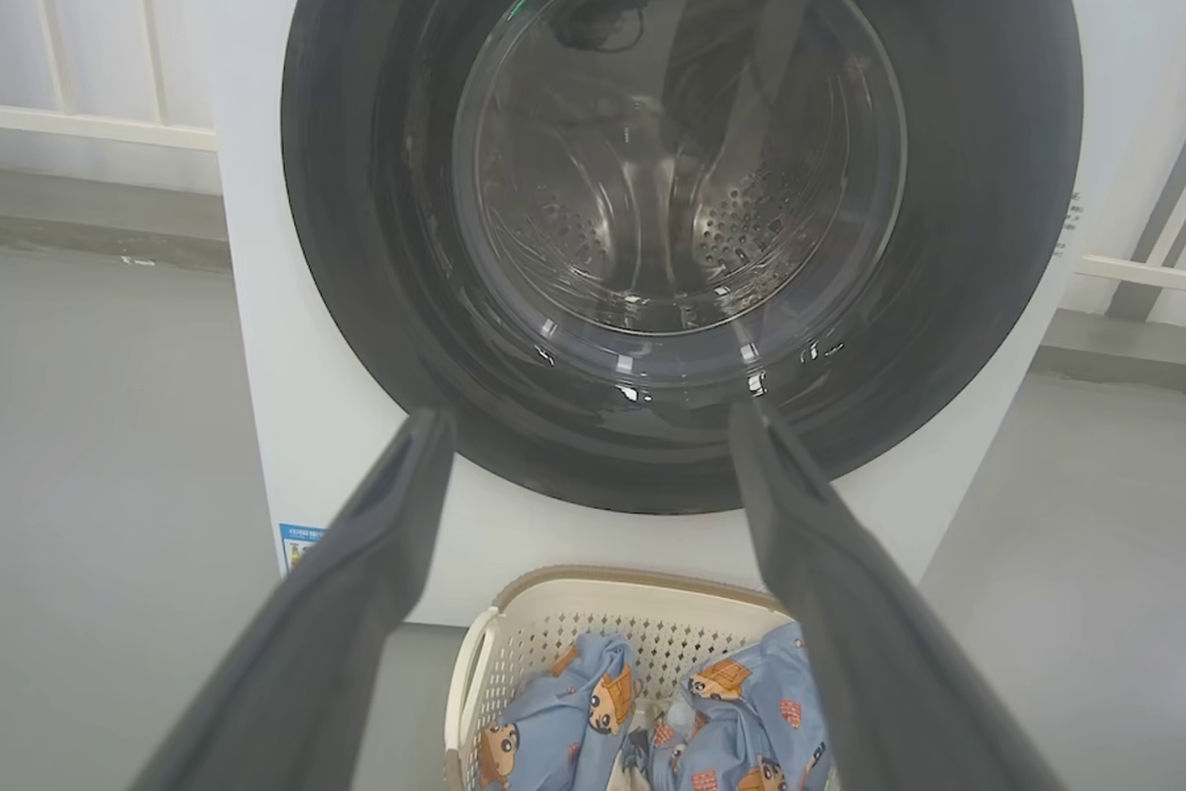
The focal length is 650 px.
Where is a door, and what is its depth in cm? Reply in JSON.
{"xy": [992, 108], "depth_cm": 38.3}
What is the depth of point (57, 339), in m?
1.021
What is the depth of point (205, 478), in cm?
79.6
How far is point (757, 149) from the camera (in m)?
0.460
